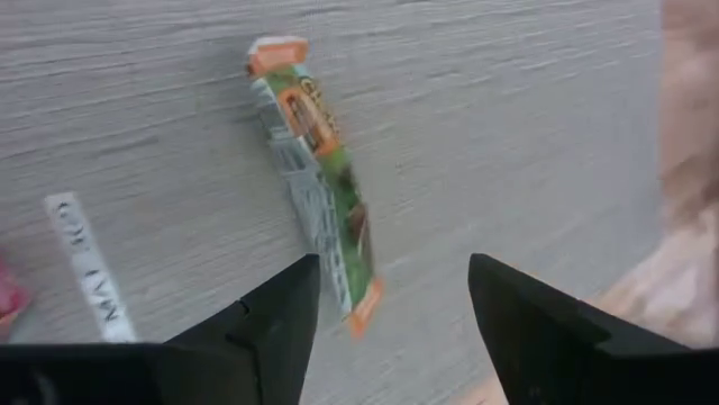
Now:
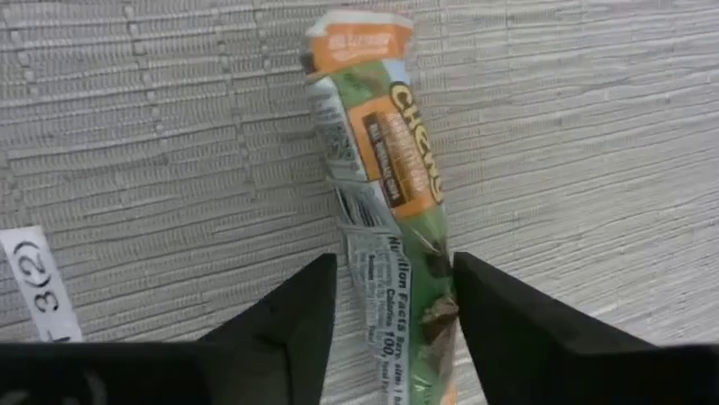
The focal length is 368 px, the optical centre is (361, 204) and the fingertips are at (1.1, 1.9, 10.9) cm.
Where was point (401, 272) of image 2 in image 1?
[328, 195]
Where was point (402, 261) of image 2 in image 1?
[327, 188]
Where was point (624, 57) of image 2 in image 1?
[451, 56]
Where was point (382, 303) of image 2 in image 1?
[319, 219]
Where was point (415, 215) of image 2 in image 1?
[327, 153]
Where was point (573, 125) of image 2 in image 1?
[424, 101]
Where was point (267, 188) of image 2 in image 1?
[228, 155]
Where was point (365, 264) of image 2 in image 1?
[304, 196]
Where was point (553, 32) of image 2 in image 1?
[400, 42]
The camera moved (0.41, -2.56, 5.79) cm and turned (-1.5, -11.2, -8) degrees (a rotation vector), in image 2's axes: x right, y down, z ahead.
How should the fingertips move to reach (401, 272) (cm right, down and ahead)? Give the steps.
Match in image 1: (328, 195)
Lens distortion: small
Without the rotation = (328, 195) rotated by (1.5, 11.2, 8) degrees = (402, 186)
Disparity in y = 186 - 272 = -86 px
Pixels from centre = 186 - 204 = -18 px
Depth = (focal length × move down - pixels from centre × move ahead) / disparity = (368 × (-2.56) - (-18) × 5.79) / (-86) = (-942.08 - (-104.22)) / (-86) = -837.86 / (-86) = 9.7 cm
Right of the camera = (x - centre x) × depth / focal length = (401 - 361) × 9.7 / 368 = 1.1 cm
Down from the camera = (y - centre y) × depth / focal length = (272 - 204) × 9.7 / 368 = 1.8 cm
Offset = (right, down, depth) - fingertips = (1.1, 1.8, 9.7) - (1.1, 1.9, 10.9) = (0.0, -0.1, -1.2) cm
Between the fingers? yes
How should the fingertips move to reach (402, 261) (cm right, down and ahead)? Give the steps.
Match in image 1: (327, 188)
Lens distortion: small
Without the rotation = (327, 188) rotated by (1.5, 11.2, 8) degrees = (402, 179)
Disparity in y = 179 - 261 = -82 px
Pixels from centre = 179 - 204 = -25 px
Depth = (focal length × move down - pixels from centre × move ahead) / disparity = (368 × (-2.56) - (-25) × 5.79) / (-82) = (-942.08 - (-144.75)) / (-82) = -797.33 / (-82) = 9.7 cm
Right of the camera = (x - centre x) × depth / focal length = (402 - 361) × 9.7 / 368 = 1.1 cm
Down from the camera = (y - centre y) × depth / focal length = (261 - 204) × 9.7 / 368 = 1.5 cm
Offset = (right, down, depth) - fingertips = (1.1, 1.5, 9.7) - (1.1, 1.9, 10.9) = (0.0, -0.4, -1.2) cm
Between the fingers? yes
